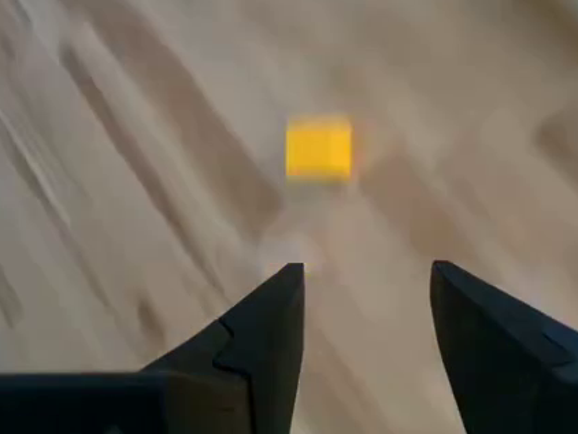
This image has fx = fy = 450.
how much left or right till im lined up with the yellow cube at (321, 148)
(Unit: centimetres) Roughly 1.6 centimetres to the left for the yellow cube at (321, 148).
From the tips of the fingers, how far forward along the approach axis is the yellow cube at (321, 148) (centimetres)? Roughly 15.0 centimetres.
